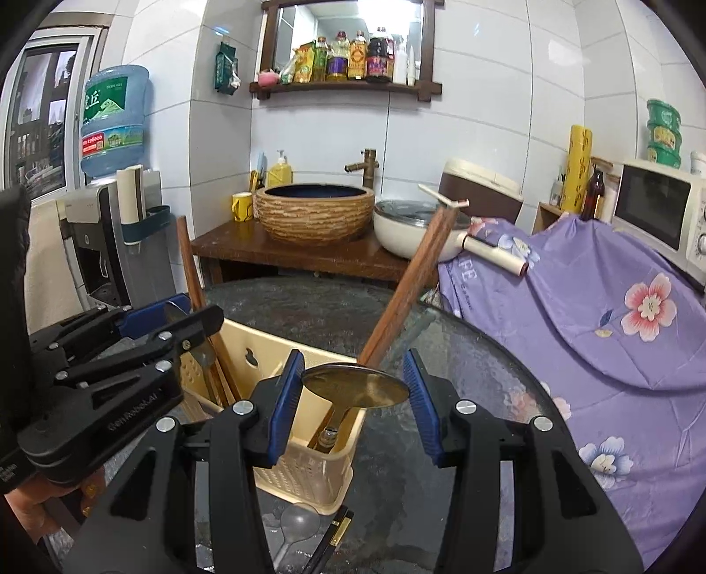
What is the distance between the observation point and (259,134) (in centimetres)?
102.1

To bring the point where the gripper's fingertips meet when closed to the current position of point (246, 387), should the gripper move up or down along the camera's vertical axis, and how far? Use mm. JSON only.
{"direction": "down", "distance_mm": 56}

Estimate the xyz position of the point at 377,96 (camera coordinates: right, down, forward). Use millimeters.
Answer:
(100, -745, 886)

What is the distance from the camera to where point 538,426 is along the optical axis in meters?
0.061

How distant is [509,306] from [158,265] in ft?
3.821

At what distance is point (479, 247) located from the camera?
0.628 metres

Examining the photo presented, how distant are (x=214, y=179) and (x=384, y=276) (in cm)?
73.1

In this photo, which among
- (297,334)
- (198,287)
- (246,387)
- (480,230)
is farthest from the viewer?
(480,230)

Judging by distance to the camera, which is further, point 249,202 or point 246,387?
point 249,202

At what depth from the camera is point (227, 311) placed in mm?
475

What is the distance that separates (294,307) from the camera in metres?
0.510

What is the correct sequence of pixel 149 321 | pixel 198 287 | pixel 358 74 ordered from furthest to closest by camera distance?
pixel 358 74, pixel 198 287, pixel 149 321

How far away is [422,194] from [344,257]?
20.68 inches

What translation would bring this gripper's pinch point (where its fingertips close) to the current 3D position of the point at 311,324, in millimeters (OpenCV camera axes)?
(-72, 32, 337)

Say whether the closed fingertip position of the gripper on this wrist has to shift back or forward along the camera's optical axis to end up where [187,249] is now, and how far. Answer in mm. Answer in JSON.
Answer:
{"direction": "forward", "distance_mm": 48}

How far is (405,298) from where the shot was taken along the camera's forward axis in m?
0.154

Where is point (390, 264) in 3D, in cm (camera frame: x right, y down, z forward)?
(10.1, -5.6, 71.5)

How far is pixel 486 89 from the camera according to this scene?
78.2cm

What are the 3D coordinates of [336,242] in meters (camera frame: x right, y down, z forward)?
(-0.050, -0.129, 0.806)

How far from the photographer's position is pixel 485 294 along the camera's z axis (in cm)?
63.2

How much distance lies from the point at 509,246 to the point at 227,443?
0.713 m

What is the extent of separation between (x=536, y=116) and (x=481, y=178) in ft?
1.660

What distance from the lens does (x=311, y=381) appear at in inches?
4.53

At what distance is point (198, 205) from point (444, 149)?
952 mm

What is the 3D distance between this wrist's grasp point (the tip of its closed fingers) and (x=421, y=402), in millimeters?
47

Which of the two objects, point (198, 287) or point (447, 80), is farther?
point (447, 80)

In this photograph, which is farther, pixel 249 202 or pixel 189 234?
pixel 249 202
